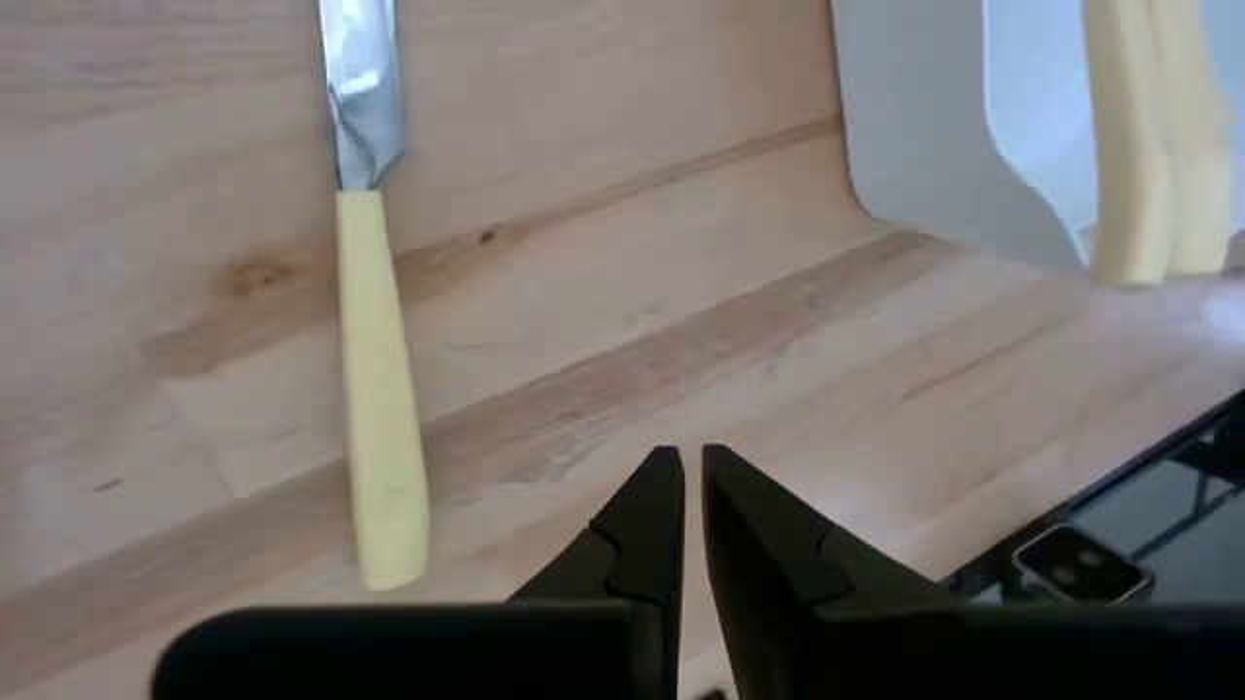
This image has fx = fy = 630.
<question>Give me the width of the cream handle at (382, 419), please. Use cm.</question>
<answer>~1.6 cm</answer>
